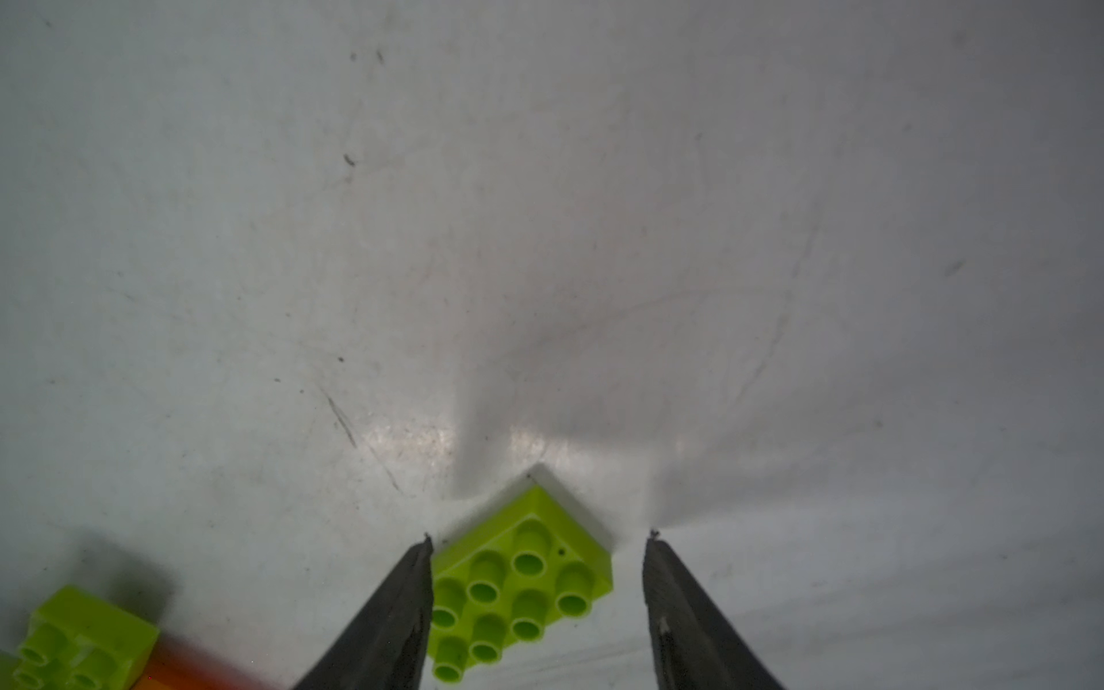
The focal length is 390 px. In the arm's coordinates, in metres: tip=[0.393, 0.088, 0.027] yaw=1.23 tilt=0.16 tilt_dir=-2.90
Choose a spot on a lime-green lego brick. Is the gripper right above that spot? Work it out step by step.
Lime-green lego brick: at (523, 573)
Spot straight below the gripper: (543, 559)
Gap right in the image: about -0.005 m
Gap up in the image: about -0.004 m
Image right, in the arm's axes = (cos(yaw), sin(yaw)) = (cos(1.23), sin(1.23)) = (0.334, 0.942)
Image up, in the arm's axes = (-sin(yaw), cos(yaw)) = (-0.942, 0.334)
Move = gap right * image right + gap up * image up = -0.005 * (0.334, 0.942) + (-0.004) * (-0.942, 0.334) = (0.002, -0.006) m
Goal = tip + move = (0.393, 0.088) + (0.002, -0.006) = (0.395, 0.082) m
Length of the move = sqrt(0.002^2 + (-0.006)^2) = 0.006 m
Lined up (within 0.02 m)? 0.006 < 0.02, so yes
